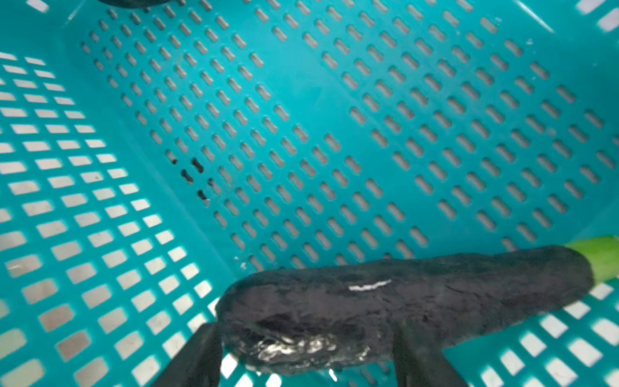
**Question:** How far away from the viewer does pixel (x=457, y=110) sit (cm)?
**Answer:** 15.6 cm.

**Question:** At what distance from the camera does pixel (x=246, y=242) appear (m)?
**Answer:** 0.177 m.

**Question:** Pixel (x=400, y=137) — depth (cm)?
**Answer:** 16.0 cm.

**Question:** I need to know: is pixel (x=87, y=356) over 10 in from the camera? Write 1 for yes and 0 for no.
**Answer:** 0

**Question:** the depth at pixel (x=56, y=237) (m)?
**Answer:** 0.129 m.

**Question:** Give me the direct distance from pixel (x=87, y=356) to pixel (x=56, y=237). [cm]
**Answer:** 5.0 cm.

